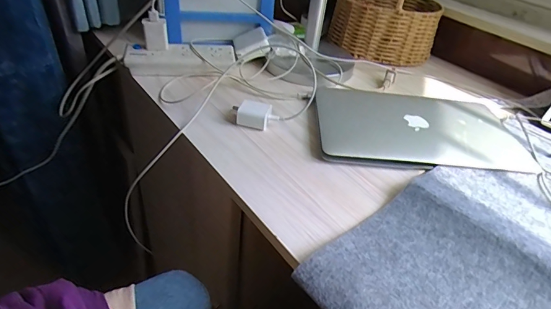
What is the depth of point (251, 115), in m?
0.534
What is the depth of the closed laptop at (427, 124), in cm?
56.8
